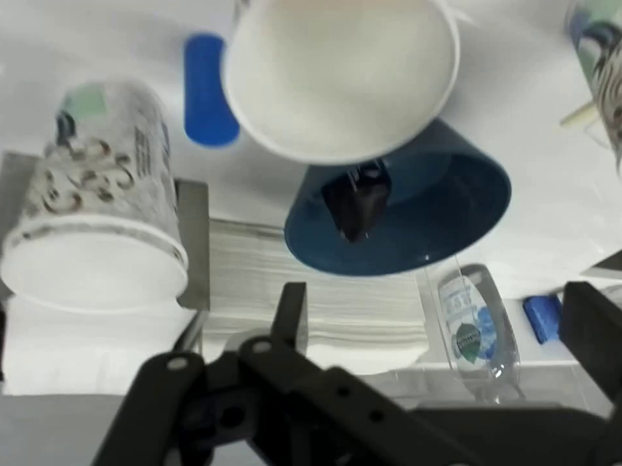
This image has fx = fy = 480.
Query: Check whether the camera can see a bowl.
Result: Yes
